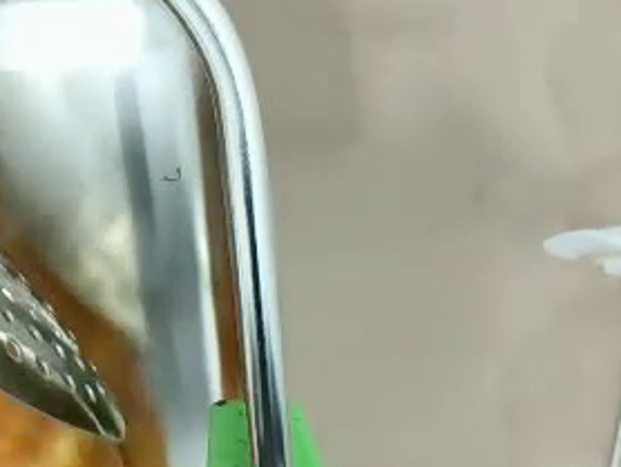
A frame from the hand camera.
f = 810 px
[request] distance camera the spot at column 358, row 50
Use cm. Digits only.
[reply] 36.1
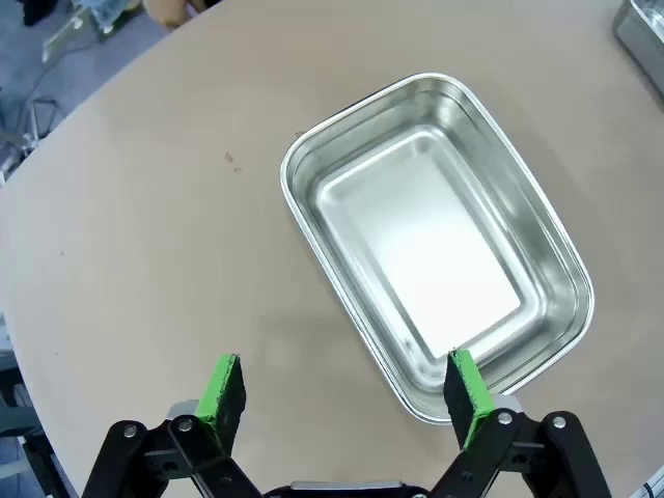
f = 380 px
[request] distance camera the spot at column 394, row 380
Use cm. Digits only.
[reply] 19.0
